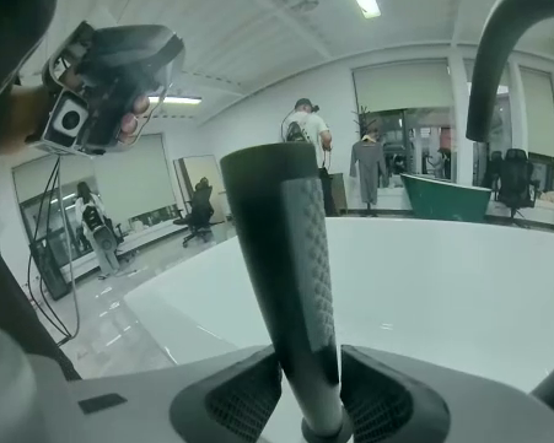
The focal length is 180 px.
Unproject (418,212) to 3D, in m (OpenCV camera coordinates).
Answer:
(1.812, -0.176, 2.003)

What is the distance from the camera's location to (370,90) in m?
2.404

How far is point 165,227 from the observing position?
13.772 ft

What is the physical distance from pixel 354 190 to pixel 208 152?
3.701m

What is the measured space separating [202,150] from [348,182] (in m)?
3.661

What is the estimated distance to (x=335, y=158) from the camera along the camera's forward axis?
116.09 inches

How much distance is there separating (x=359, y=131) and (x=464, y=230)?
9.009ft

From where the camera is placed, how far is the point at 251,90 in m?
3.322

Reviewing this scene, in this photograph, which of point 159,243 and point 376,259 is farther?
point 159,243

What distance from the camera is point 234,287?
0.474 meters

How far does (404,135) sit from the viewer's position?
234.2 centimetres

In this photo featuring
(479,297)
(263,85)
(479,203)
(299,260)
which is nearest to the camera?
(299,260)

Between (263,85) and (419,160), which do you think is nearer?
(419,160)

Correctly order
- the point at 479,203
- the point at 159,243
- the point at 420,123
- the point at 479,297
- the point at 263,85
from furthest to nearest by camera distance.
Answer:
the point at 159,243 > the point at 263,85 > the point at 420,123 > the point at 479,203 > the point at 479,297

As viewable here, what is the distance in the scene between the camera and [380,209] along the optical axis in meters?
2.700

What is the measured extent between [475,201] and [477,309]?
6.645 ft

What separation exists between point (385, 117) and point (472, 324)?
9.991 feet

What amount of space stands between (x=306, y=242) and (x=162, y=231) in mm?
4898

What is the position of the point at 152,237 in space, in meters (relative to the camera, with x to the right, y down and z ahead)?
(-2.858, 0.277, 4.012)

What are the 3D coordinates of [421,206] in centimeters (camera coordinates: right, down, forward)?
(178.5, -25.1, 190.9)

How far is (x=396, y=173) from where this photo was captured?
257.7 cm

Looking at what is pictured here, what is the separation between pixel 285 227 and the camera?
0.063 meters

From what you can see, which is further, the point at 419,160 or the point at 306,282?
the point at 419,160
